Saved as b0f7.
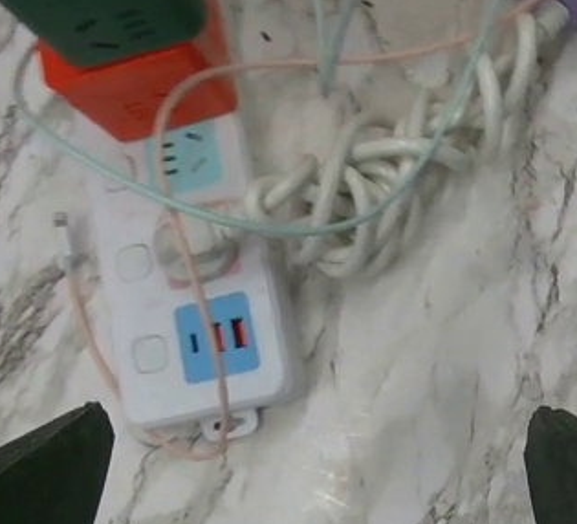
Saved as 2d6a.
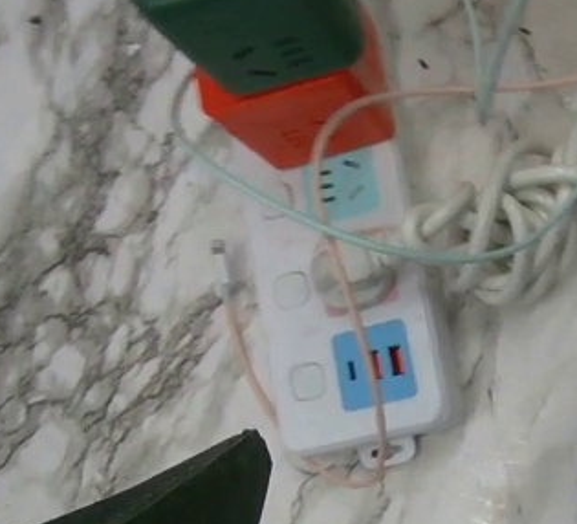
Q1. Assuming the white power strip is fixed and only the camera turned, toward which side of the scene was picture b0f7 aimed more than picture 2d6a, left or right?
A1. Right.

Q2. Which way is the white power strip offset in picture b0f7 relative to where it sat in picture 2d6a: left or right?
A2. Left.

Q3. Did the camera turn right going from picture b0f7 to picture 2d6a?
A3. No.

